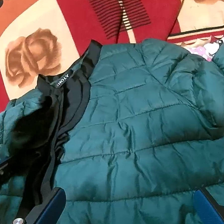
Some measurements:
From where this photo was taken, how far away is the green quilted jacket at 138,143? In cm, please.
Depth: 15.3 cm.
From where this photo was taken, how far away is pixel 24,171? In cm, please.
Depth: 16.9 cm.
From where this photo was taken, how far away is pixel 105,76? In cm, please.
Depth: 26.8 cm.
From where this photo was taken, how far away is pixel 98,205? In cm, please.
Depth: 11.5 cm.
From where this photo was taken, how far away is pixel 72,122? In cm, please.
Depth: 21.0 cm.
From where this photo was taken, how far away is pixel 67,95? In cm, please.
Depth: 26.1 cm.
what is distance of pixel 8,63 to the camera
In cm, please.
Somewhere near 36.5 cm.
